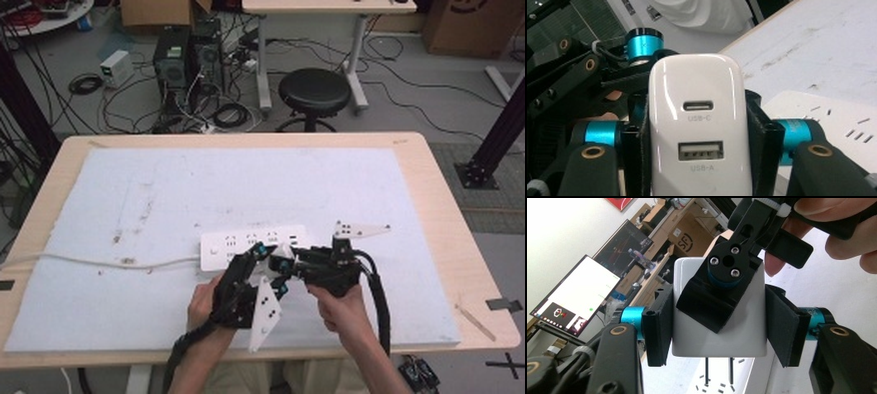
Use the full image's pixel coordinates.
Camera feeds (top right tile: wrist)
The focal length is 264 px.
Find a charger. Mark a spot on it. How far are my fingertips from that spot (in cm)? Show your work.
Where the fingertips would meet: at (691, 144), depth ≈ 11.2 cm
Charger: at (702, 138), depth ≈ 8.4 cm
Ahead = object depth − fingertip depth = 8.4 − 11.2 = -2.8 cm
Right of the fingertips ≈ 0.1 cm
Down from the fingertips ≈ -0.4 cm
Straight-line distance = √(ahead² + right² + down²) = √((-2.8)² + 0.1² + (-0.4)²) = 2.8 cm
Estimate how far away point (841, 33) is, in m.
0.363
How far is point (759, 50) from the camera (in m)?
0.475
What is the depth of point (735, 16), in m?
1.659
